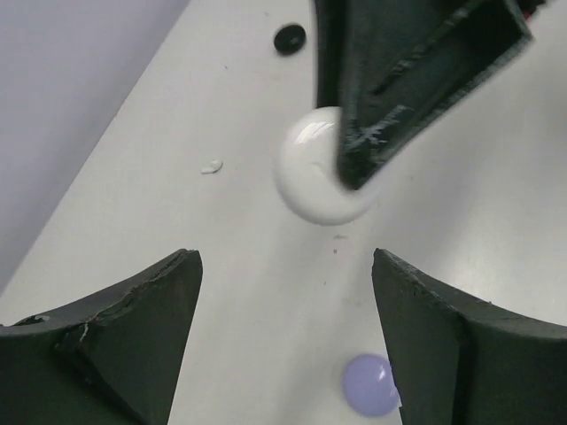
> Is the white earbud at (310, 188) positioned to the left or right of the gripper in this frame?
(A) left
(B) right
B
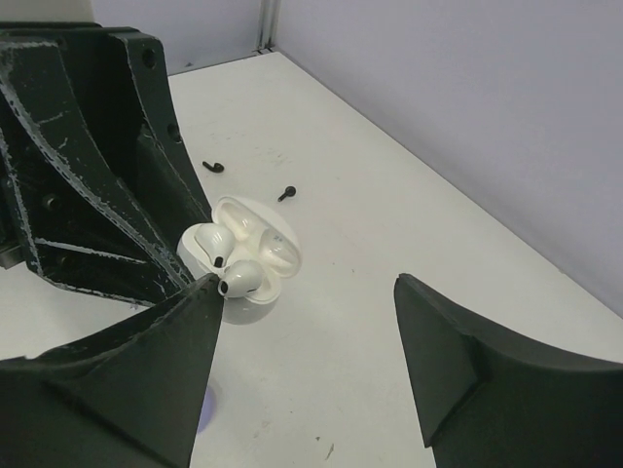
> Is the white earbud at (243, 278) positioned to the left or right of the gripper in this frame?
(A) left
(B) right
A
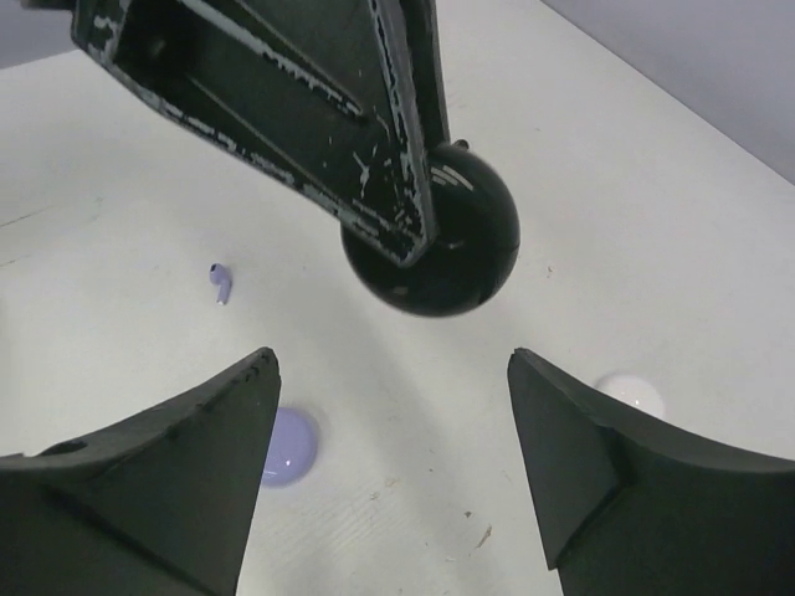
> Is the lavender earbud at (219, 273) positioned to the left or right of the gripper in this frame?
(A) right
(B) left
B
